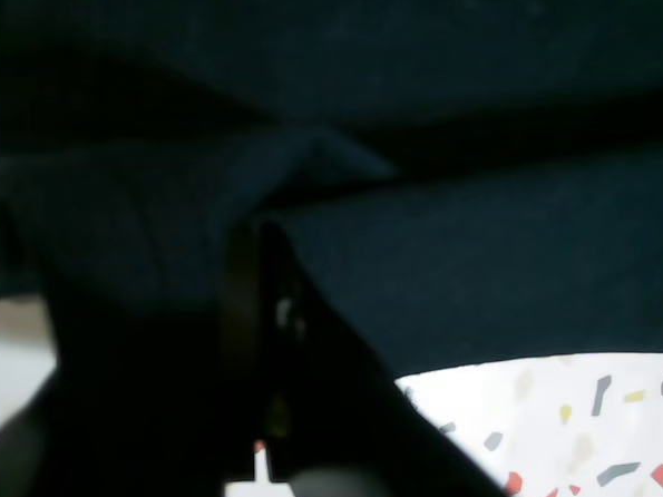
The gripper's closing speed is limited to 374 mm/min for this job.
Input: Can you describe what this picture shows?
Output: A close, dim view shows folded dark fabric lying on a white surface with colourful speckles, with a blurry black shape in front at the lower left.
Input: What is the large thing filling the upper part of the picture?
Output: Dark blue cloth
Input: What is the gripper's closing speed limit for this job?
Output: The closing speed limit is 374 mm/min.
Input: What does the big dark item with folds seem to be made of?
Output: Woven fabric
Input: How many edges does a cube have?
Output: Twelve edges
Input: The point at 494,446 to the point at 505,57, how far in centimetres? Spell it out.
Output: twelve centimetres
